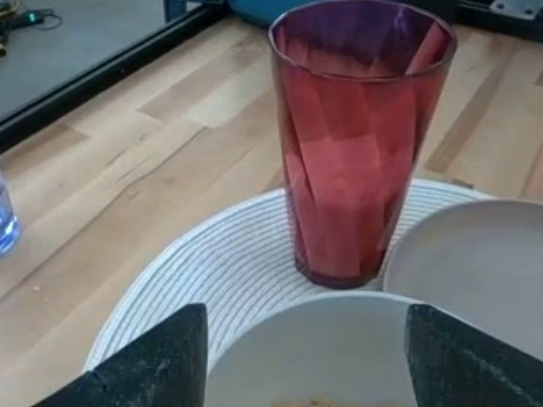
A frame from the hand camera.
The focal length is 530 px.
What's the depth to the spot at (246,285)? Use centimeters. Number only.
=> 34.8
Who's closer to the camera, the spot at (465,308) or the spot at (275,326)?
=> spot at (275,326)
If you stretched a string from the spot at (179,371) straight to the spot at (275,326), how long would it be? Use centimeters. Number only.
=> 16.7
